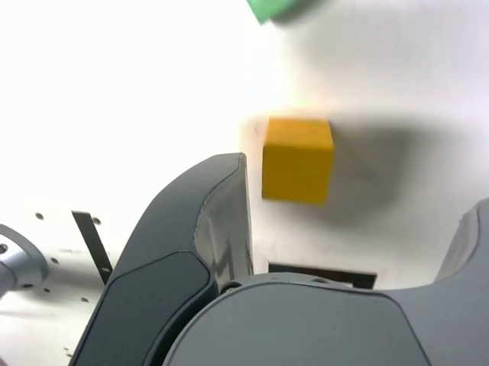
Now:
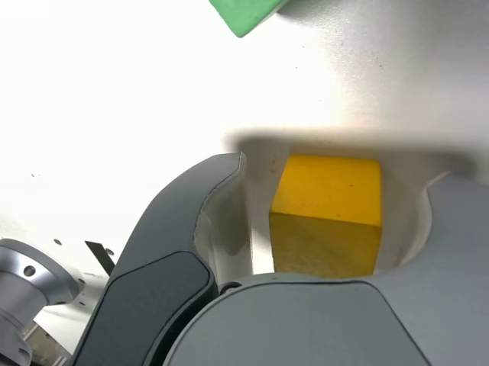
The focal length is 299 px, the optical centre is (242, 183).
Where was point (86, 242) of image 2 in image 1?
[73, 213]
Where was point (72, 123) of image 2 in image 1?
[91, 92]
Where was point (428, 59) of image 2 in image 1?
[358, 53]
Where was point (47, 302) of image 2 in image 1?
[14, 284]
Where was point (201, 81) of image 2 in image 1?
[212, 60]
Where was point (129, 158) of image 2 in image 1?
[139, 124]
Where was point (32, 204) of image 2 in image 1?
[22, 175]
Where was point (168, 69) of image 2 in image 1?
[187, 51]
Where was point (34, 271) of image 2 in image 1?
[5, 250]
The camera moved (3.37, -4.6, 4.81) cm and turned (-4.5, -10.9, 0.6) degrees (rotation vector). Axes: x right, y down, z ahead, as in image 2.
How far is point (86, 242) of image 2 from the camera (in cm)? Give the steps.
In image 1: (73, 213)
Lens distortion: small
Without the rotation = (73, 213) rotated by (4.5, 10.9, -0.6) degrees = (142, 189)
Shift in x = 142 − 86 = 56 px
Pixels from centre = 142 − 242 = -100 px
Depth = (focal length × move right − pixels from centre × move ahead) / shift = (299 × 3.37 − (-100) × 4.81) / 56 = (1007.63 − (-481)) / 56 = 1488.63 / 56 = 26.6 cm
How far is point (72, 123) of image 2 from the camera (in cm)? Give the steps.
In image 1: (91, 92)
Lens distortion: small
Without the rotation = (91, 92) rotated by (4.5, 10.9, -0.6) degrees = (153, 75)
Shift in x = 153 − 72 = 81 px
Pixels from centre = 153 − 242 = -89 px
Depth = (focal length × move right − pixels from centre × move ahead) / shift = (299 × 3.37 − (-89) × 4.81) / 81 = (1007.63 − (-428.09)) / 81 = 1435.72 / 81 = 17.7 cm
